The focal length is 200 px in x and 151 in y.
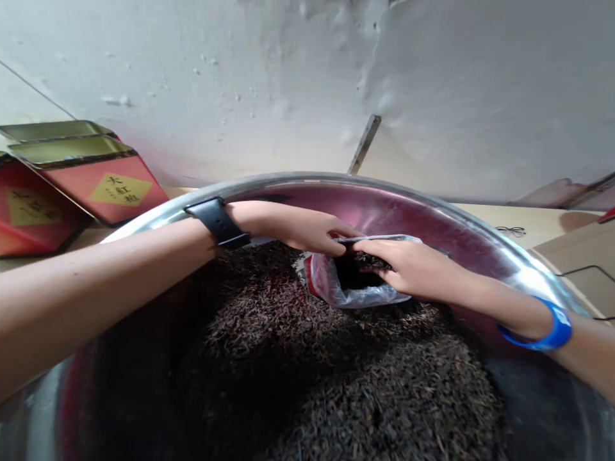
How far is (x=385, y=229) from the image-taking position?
48.0cm

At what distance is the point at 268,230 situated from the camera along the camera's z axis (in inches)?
7.30

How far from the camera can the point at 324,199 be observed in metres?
0.443

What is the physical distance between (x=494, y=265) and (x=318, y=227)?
346 millimetres

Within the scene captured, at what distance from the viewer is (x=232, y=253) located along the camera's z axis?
0.387 m

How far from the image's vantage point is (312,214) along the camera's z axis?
0.215m

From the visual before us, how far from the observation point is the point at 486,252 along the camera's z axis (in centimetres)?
32.8

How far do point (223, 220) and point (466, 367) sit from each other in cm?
34.7

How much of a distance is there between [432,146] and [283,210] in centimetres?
59.7

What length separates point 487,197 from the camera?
75.4cm

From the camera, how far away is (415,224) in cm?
43.3

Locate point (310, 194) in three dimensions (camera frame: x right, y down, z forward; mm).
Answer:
(7, -101, 422)

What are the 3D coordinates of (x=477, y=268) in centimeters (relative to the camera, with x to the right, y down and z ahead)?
(32.3, 9.5, 34.4)

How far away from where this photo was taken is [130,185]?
1.416 ft

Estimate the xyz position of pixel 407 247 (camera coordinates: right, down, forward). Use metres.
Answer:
(0.107, 0.024, 0.205)

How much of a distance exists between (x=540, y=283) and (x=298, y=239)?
37.1 centimetres
